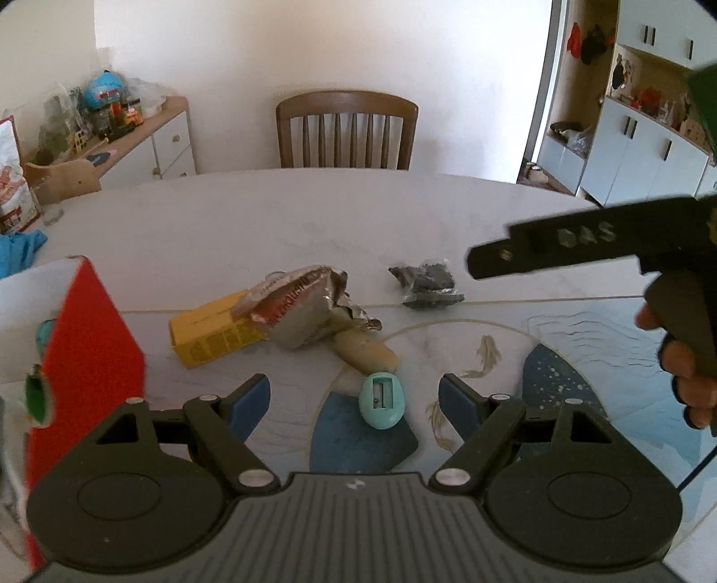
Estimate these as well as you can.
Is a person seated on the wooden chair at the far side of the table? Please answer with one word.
No

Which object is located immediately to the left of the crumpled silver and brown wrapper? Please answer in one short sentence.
A yellow box is next to the wrapper, on its left side.

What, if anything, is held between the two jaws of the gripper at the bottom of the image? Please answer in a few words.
Nothing; the jaws are open.

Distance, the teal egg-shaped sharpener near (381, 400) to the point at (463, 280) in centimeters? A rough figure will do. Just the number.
17

